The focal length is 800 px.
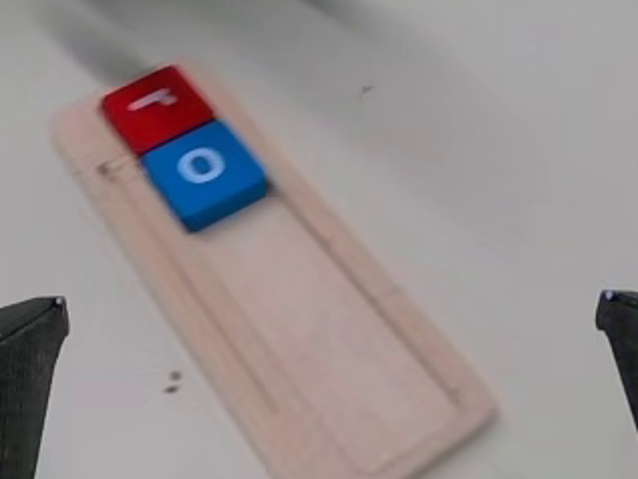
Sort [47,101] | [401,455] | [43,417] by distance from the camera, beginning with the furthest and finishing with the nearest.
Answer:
[47,101] > [401,455] > [43,417]

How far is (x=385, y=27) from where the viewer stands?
0.299m

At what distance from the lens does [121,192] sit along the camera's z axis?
246 millimetres

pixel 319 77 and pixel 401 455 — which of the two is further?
pixel 319 77

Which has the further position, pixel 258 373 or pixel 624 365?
pixel 258 373

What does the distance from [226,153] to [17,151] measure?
7.2 cm

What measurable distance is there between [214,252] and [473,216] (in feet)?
0.268

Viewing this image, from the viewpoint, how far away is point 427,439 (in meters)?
0.211

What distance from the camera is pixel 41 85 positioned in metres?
0.275

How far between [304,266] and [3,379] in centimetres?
16.0

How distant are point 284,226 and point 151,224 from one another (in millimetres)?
41

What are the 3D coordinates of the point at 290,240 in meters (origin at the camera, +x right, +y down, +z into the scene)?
(-0.009, 0.000, 0.242)

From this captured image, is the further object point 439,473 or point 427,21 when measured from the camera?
point 427,21

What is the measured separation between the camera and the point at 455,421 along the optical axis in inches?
8.42

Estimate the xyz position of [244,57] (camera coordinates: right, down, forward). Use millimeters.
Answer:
(-27, -66, 287)

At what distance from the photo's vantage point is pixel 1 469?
0.077m

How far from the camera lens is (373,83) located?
28.2 cm

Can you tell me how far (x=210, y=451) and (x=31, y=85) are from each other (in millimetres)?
148

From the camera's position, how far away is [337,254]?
0.788 ft

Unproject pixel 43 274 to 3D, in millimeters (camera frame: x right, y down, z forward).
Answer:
(-83, 11, 235)

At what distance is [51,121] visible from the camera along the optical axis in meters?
0.266

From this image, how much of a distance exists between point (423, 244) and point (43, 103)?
0.454 feet

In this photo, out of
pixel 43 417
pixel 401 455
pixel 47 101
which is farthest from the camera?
pixel 47 101
